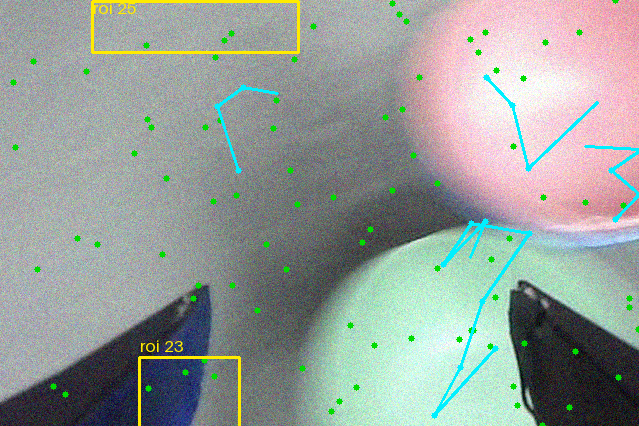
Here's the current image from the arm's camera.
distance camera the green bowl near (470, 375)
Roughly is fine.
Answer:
340 mm from the camera.
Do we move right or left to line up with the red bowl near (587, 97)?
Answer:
Right!
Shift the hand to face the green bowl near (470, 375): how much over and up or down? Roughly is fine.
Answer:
That's 55 mm right and 145 mm down.
